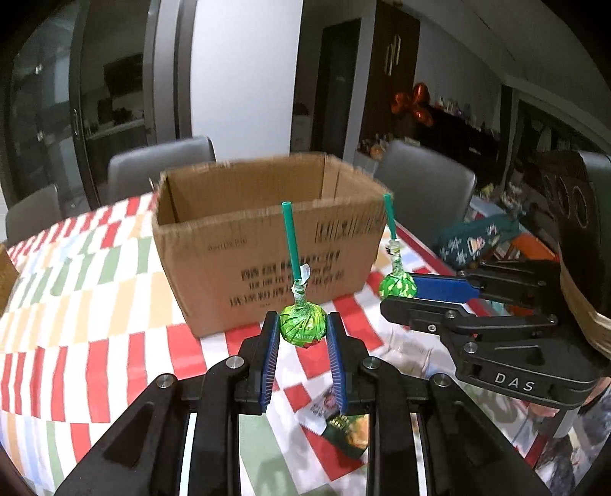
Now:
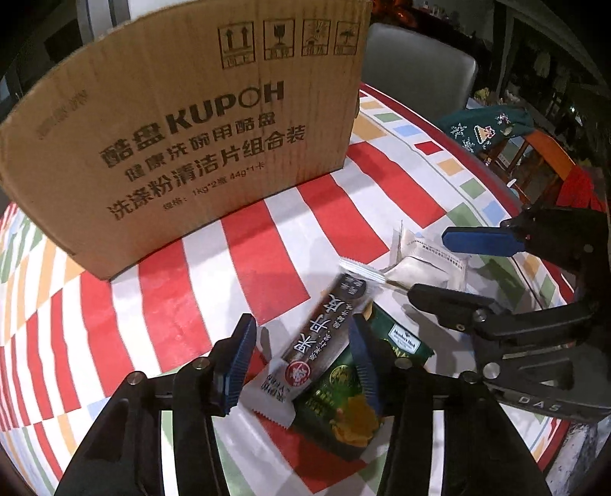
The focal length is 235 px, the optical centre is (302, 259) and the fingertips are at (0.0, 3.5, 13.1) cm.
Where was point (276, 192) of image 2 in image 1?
[320, 303]
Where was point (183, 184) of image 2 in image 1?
[276, 296]
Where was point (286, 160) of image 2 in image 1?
[331, 288]
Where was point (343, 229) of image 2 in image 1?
[358, 331]
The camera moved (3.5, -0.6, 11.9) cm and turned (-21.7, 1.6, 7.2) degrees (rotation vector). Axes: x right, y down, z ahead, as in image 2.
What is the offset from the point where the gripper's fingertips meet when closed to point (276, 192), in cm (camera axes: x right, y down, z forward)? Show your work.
In image 1: (320, 303)
Lens distortion: small
Without the rotation = (320, 303) rotated by (21.7, -1.6, -7.2) degrees = (313, 211)
Disparity in x = 313 - 276 = 37 px
Pixels from centre = 313 - 302 = 11 px
Depth = (focal length · move right - pixels from centre · move ahead) / disparity = (235 · 3.5 - 11 · 11.9) / 37 = (822.5 - 130.9) / 37 = 691.6 / 37 = 18.7 cm
Right of the camera ≈ -2.2 cm
Down from the camera ≈ -5.5 cm
Offset = (right, down, depth) - fingertips = (-2.2, -5.5, 18.7) - (0.0, 3.5, 13.1) = (-2.2, -9.0, 5.6) cm
Between the fingers? no
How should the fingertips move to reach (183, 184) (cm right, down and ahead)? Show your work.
In image 1: (276, 296)
Lens distortion: too large to triangulate
Depth ≈ 12.3 cm
Right of the camera ≈ -7.2 cm
Down from the camera ≈ -4.5 cm
Offset = (right, down, depth) - fingertips = (-7.2, -4.5, 12.3) - (0.0, 3.5, 13.1) = (-7.2, -8.0, -0.8) cm
Between the fingers? no
